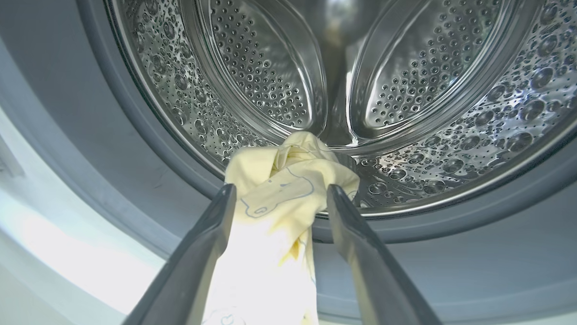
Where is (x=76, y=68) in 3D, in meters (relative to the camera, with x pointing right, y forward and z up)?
(-0.112, 0.114, 0.049)

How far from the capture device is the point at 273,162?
8.36 inches

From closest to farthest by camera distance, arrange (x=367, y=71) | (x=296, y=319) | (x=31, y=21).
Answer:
(x=31, y=21) < (x=296, y=319) < (x=367, y=71)

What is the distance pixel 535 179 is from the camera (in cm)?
13.4

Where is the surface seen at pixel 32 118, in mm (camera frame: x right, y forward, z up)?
(-111, 92, 19)

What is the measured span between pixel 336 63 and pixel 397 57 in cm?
9.7

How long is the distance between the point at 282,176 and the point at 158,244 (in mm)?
102

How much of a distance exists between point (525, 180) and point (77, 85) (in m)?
0.261

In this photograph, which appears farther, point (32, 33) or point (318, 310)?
point (318, 310)

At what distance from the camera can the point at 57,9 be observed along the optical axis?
100mm

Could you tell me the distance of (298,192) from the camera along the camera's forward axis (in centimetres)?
17.6

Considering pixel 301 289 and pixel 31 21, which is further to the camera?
pixel 301 289

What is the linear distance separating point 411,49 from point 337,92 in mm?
128

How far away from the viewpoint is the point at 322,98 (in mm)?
408

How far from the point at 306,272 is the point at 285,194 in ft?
0.178

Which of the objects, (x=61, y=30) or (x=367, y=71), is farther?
(x=367, y=71)

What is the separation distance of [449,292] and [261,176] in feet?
0.489

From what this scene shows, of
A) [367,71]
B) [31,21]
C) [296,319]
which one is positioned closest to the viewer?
[31,21]

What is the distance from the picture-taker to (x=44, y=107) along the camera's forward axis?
96 millimetres

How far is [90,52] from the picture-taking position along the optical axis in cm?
12.4

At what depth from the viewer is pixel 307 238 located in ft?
0.532

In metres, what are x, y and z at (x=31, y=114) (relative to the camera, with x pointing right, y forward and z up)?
(-0.110, 0.091, 0.021)

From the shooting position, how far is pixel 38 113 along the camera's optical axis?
9.4 centimetres
